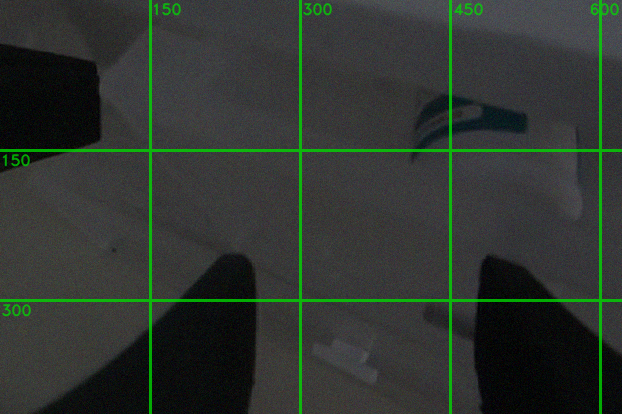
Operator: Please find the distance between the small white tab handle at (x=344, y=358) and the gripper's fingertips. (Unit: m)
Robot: roughly 0.200 m
